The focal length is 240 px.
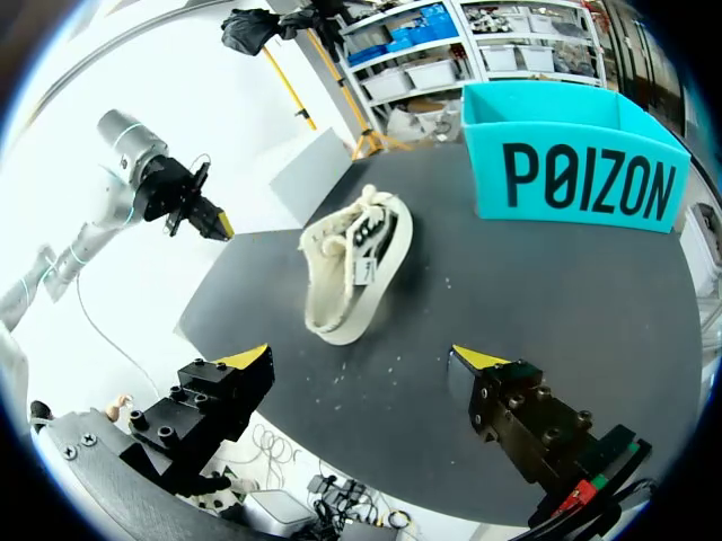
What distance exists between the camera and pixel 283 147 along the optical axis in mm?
720

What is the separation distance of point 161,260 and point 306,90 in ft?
6.356

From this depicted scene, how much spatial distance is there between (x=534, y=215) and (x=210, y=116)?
6.204ft

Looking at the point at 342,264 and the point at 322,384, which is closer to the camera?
the point at 322,384

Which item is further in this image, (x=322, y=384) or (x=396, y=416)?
(x=322, y=384)

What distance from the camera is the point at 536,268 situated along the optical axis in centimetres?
24.4

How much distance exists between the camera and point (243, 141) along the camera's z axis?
1.441 meters

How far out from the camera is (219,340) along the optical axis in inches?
17.01

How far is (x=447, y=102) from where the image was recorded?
182.3 cm

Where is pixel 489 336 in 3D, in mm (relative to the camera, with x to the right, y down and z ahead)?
(139, 75, 229)

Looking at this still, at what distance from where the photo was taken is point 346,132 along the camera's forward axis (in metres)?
2.113

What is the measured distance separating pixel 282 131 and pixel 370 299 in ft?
6.349

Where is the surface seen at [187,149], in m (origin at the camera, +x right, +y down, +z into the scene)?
(-1.164, -0.791, 1.127)

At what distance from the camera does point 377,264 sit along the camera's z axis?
1.047 ft

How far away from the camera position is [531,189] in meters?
0.251

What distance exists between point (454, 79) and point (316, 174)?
6.045ft

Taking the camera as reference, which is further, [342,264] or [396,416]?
[342,264]

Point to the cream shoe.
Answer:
(344,272)
